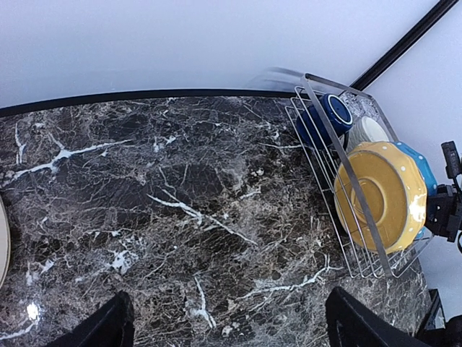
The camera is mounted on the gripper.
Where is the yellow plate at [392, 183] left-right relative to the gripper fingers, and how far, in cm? Approximately 23.9 cm to the right.
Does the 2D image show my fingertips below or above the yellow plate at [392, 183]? The fingertips appear below the yellow plate at [392, 183] in the 2D image.
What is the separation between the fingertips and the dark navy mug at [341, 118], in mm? I estimate 415 mm.
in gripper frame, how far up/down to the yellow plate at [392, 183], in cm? It's 4.9 cm down in the gripper's frame.
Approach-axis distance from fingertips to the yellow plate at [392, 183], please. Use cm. That'd be 21.0 cm.
